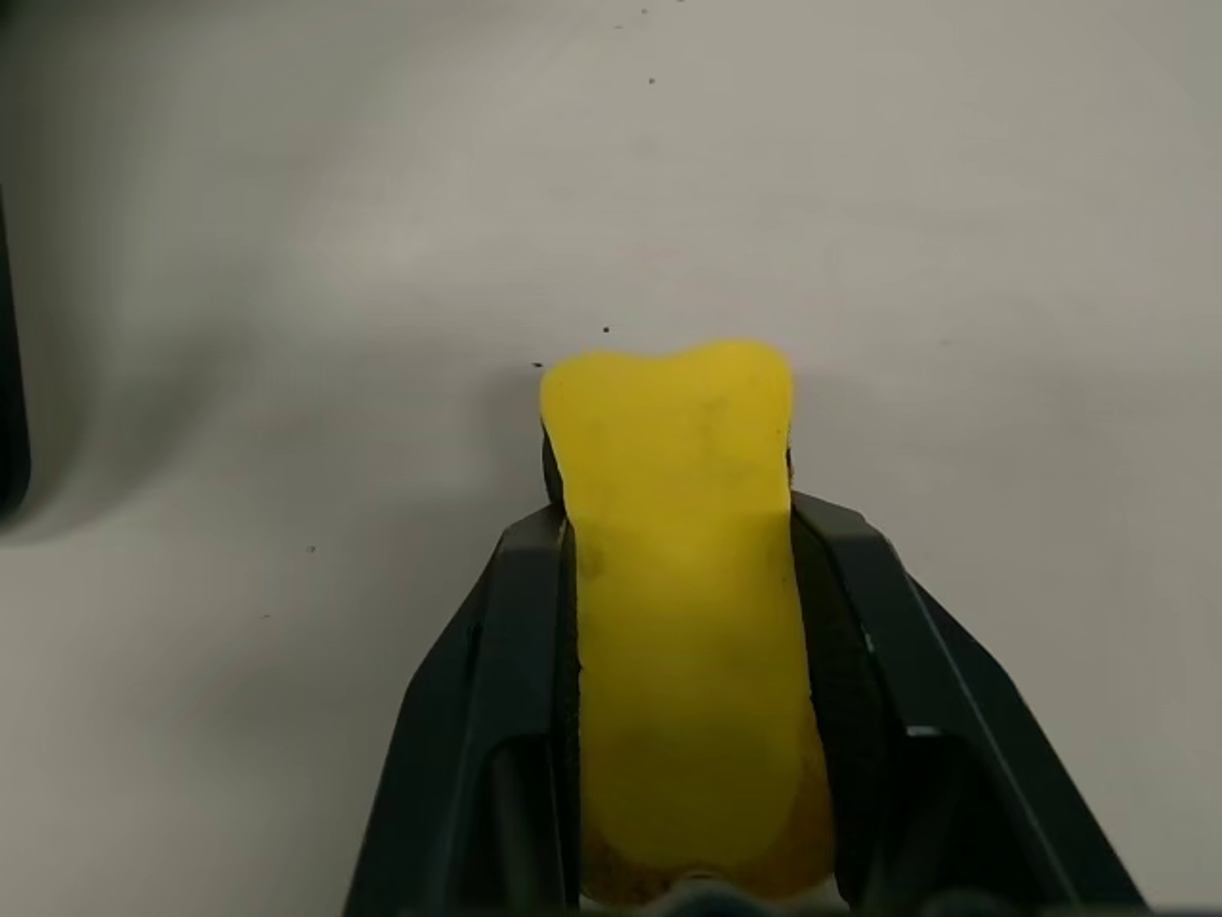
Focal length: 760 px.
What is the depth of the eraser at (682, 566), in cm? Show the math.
Physical size: about 6.2 cm
Edges: (664, 355), (710, 875)
Size in the image = sqrt((710 - 664)^2 + (875 - 355)^2) = 522 px
Distance from the camera = focal length * physical size / size in the image = 760 * 6.2 / 522 = 9.0 cm
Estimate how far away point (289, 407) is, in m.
0.12
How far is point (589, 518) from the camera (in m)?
0.09
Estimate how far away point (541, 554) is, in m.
0.08
